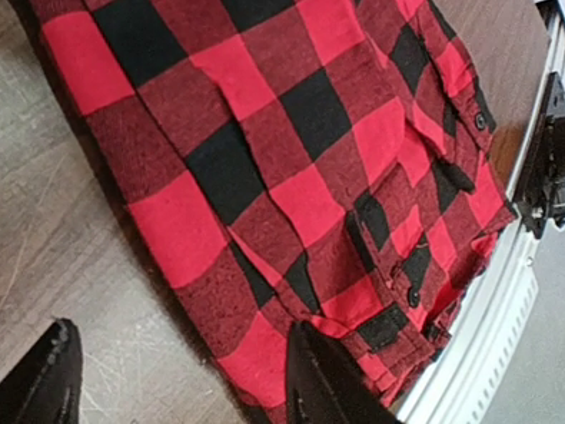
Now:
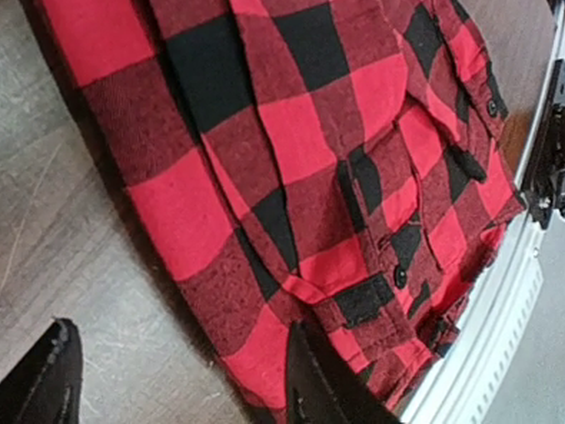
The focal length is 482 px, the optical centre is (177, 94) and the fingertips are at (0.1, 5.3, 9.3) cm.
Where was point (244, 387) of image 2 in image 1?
[239, 387]
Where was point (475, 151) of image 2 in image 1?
[463, 163]
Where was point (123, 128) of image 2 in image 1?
[123, 151]
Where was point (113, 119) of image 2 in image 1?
[114, 143]
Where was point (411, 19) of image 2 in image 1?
[396, 39]
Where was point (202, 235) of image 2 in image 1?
[197, 247]
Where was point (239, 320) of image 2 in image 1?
[233, 324]
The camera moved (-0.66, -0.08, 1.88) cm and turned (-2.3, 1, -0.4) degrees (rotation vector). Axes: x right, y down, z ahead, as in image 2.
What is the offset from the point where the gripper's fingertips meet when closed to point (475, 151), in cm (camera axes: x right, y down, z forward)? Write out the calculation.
In image 1: (463, 163)
Lens distortion: too large to triangulate
Estimated depth ≈ 27.6 cm
Right of the camera ≈ 19.7 cm
Down from the camera ≈ 3.7 cm
Offset = (right, down, depth) - fingertips = (19.7, 3.7, 27.6) - (0.1, 5.3, 9.3) = (19.6, -1.6, 18.3) cm
Would the fingertips close on that exact spot? no
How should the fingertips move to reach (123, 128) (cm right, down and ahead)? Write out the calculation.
In image 1: (123, 151)
Lens distortion: small
Corrected for the turn = (123, 151) rotated by (2.3, -1, 0.4) degrees = (114, 131)
Parallax in x = 114 - 123 = -9 px, too small to triangulate
Estimated depth ≈ 16.8 cm
Right of the camera = (x - centre x) × depth / focal length = (123 - 177) × 16.8 / 482 = -1.9 cm
Down from the camera = (y - centre y) × depth / focal length = (128 - 94) × 16.8 / 482 = 1.2 cm
Offset = (right, down, depth) - fingertips = (-1.9, 1.2, 16.8) - (0.1, 5.3, 9.3) = (-2.0, -4.1, 7.5) cm
Would the fingertips close on that exact spot? no
